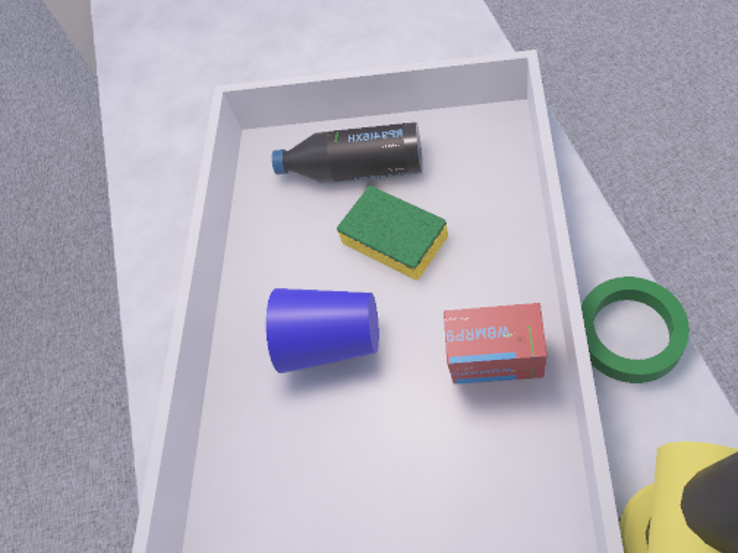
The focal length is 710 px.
The distance of the sponge at (393, 231) from the bottle at (355, 154) is about eleven centimetres.
With the box at (495, 343) set to zero depth, the sponge at (393, 231) sits at thirteen centimetres.
In camera coordinates, the surface at (396, 407) has a depth of seventy-one centimetres.
